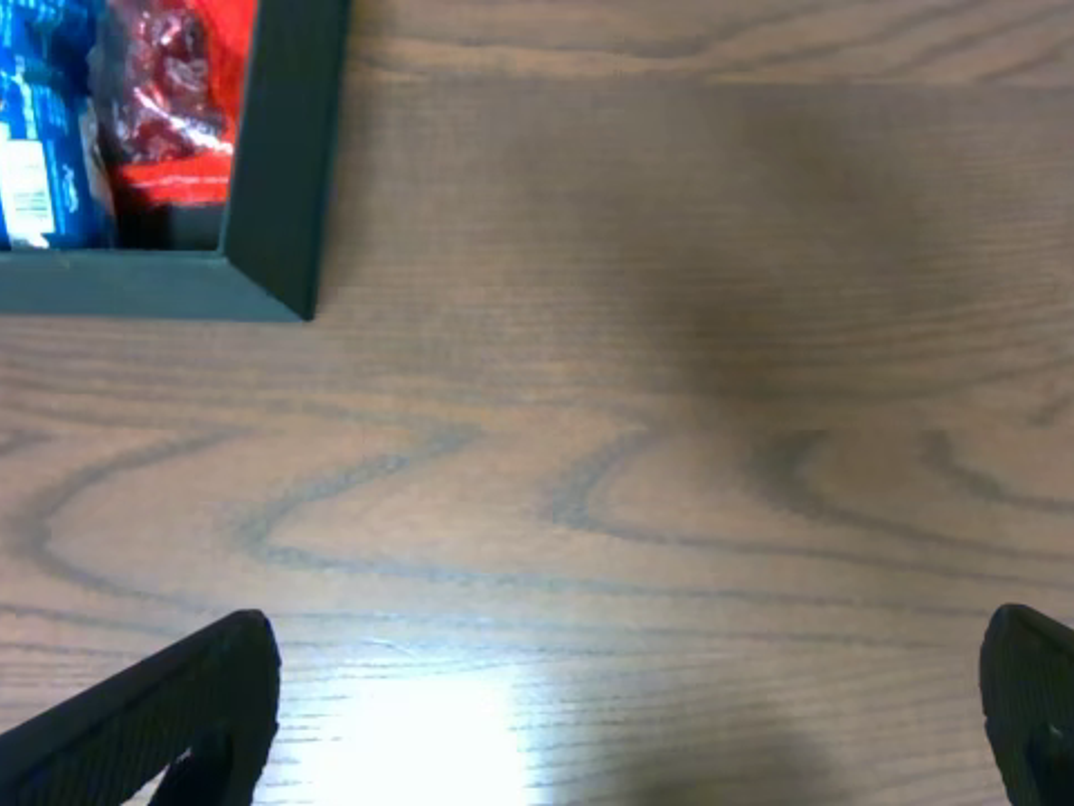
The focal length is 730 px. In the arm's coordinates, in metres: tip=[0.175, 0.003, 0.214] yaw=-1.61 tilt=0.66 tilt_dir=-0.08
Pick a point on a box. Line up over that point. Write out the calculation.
Box: at (224, 260)
Where the gripper would land: (603, 600)
Gap right in the picture ≈ -0.133 m
Gap up in the picture ≈ 0.116 m
Picture right, in the arm's axes = (cos(yaw), sin(yaw)) = (cos(-1.61), sin(-1.61)) = (-0.039, -0.999)
Picture up, in the arm's axes = (-sin(yaw), cos(yaw)) = (0.999, -0.039)
Move = gap right × picture right + gap up × picture up = -0.133 × (-0.039, -0.999) + 0.116 × (0.999, -0.039) = (0.121, 0.128) m
New position = tip + move = (0.175, 0.003) + (0.121, 0.128) = (0.296, 0.131) m
Distance to move = √(0.121² + 0.128²) = 0.176 m
Already lined up (within 0.02 m)? 0.176 ≥ 0.02, so no
